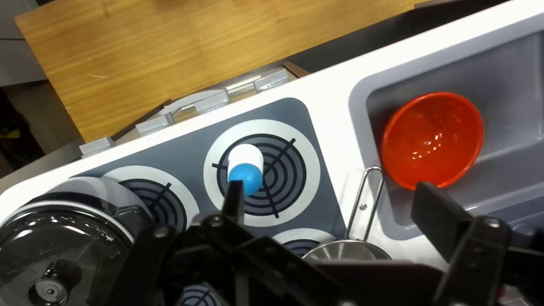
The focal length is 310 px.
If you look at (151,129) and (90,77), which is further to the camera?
(90,77)

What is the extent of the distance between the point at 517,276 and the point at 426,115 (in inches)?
10.67

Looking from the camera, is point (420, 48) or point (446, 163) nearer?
point (420, 48)

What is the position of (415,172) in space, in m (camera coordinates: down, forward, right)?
(0.021, 0.358, 0.164)

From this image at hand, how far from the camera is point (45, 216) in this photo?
253mm

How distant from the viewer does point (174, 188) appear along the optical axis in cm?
31.8

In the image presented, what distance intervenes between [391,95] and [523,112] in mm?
167

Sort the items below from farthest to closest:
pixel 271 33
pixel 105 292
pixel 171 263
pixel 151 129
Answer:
pixel 271 33, pixel 151 129, pixel 105 292, pixel 171 263

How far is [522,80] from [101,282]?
19.22 inches

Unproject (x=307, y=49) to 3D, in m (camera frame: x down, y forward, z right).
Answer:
(-0.256, 0.761, 0.086)

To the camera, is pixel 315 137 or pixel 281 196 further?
pixel 281 196

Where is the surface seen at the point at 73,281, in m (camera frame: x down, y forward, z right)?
(0.108, 0.266, -0.169)

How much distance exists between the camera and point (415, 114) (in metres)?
0.356

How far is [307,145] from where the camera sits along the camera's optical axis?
30.6 centimetres

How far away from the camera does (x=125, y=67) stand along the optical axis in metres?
0.767

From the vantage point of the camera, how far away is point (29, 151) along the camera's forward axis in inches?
37.53

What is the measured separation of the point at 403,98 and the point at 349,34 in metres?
0.454

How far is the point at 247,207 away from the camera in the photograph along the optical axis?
0.328 meters

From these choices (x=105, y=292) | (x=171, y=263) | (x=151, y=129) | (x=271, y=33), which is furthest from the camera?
(x=271, y=33)

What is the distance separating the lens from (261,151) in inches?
12.07

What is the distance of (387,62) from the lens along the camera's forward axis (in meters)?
0.284

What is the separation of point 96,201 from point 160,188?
0.063 m

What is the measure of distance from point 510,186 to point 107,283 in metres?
0.423
